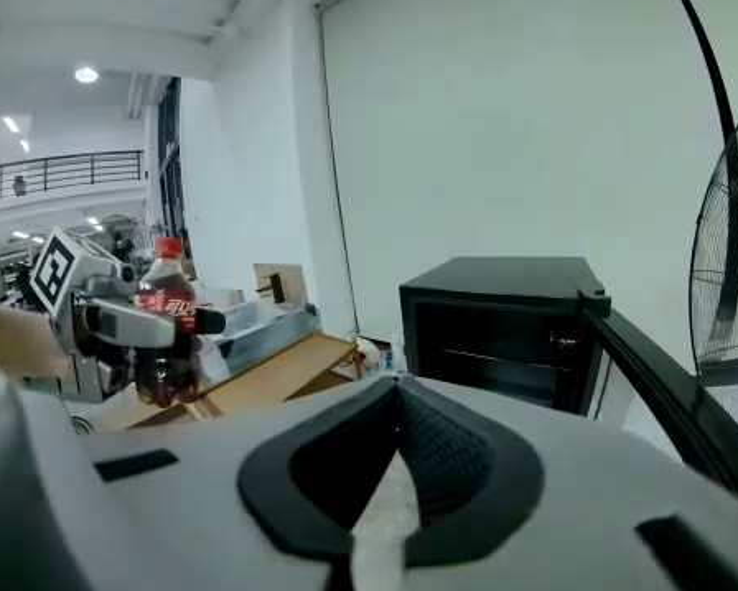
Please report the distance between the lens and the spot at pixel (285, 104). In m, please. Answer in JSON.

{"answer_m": 1.125}

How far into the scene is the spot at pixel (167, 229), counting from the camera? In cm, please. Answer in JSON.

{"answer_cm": 281.6}

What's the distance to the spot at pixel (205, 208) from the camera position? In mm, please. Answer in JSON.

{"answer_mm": 2051}

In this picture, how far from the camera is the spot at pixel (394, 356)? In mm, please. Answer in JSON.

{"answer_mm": 1293}

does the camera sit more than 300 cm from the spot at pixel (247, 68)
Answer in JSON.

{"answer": false}

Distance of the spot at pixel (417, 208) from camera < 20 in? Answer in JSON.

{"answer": false}

